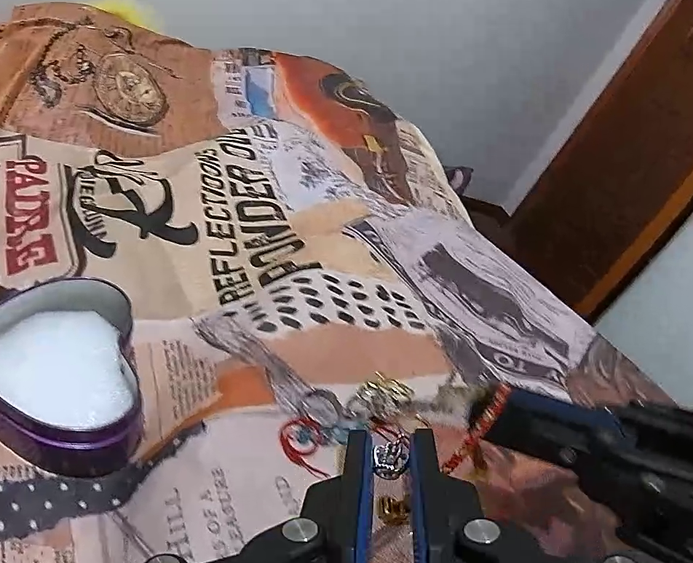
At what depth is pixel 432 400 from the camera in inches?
9.46

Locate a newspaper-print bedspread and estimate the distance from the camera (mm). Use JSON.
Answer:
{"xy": [218, 271], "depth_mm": 308}

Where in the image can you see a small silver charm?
(389, 458)

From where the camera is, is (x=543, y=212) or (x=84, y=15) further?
(x=543, y=212)

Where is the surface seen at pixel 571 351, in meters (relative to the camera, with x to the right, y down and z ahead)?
(0.220, 0.065, 0.395)

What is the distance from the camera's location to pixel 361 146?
0.725m

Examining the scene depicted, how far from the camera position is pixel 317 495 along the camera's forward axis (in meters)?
0.089

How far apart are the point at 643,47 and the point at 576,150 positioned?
2.217ft

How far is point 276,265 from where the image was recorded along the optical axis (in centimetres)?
30.6

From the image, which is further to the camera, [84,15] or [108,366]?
[84,15]

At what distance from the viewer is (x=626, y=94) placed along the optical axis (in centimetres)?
170.6

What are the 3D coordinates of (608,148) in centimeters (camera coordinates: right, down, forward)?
(121.5, -66.9, 180.4)

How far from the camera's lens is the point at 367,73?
156.6cm

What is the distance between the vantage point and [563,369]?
318 millimetres

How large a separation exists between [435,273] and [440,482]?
0.323m

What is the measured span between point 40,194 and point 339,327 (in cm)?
24.6

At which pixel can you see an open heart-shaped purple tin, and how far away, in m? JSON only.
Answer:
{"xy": [51, 373], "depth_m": 0.176}

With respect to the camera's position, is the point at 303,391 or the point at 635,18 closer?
the point at 303,391

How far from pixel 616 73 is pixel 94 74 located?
2.203 metres

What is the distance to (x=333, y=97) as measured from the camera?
0.771 m
